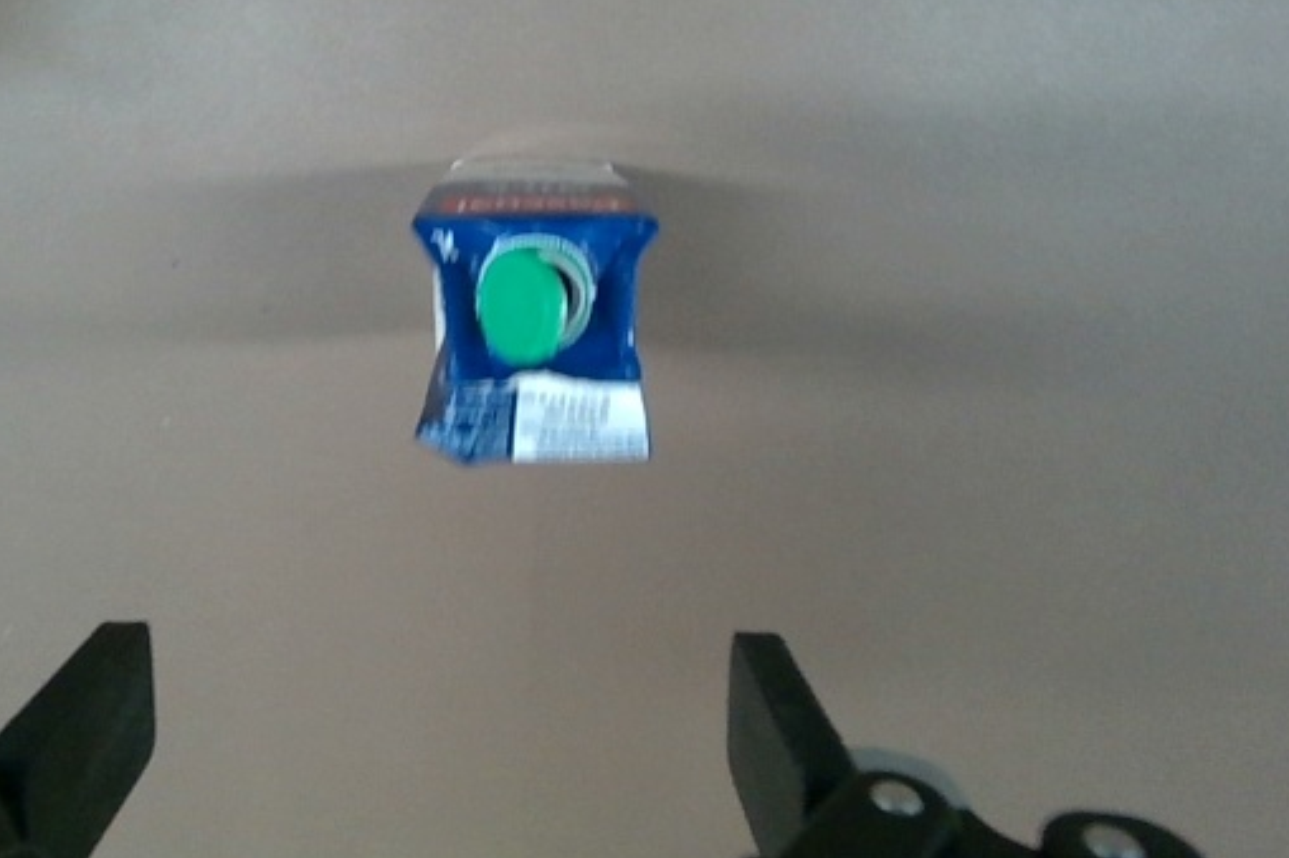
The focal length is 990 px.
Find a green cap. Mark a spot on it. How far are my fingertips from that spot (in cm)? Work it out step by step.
Where the fingertips would meet: at (442, 685), depth ≈ 16.4 cm
Green cap: at (522, 302), depth ≈ 26.9 cm
Ahead = object depth − fingertip depth = 26.9 − 16.4 = 10.5 cm
Right of the fingertips ≈ 1.5 cm
Down from the fingertips ≈ -6.6 cm
Straight-line distance = √(ahead² + right² + down²) = √(10.5² + 1.5² + (-6.6)²) = 12.5 cm
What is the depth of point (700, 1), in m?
0.443
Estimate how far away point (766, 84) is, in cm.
45.2
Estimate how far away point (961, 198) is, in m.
0.464
